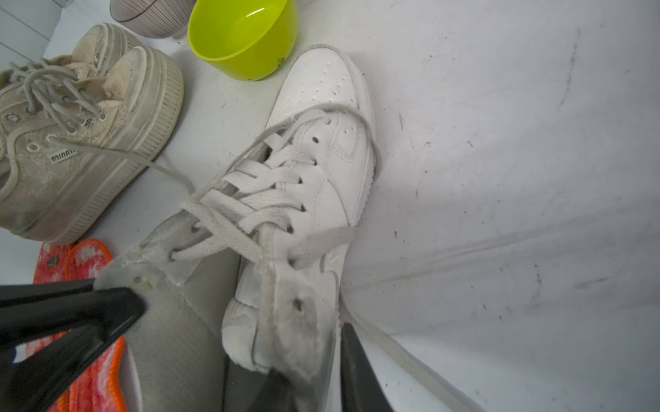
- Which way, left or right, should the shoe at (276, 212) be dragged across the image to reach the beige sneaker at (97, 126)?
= left
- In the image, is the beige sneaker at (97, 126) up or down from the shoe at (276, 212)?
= up
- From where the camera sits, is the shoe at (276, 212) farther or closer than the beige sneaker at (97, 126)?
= closer
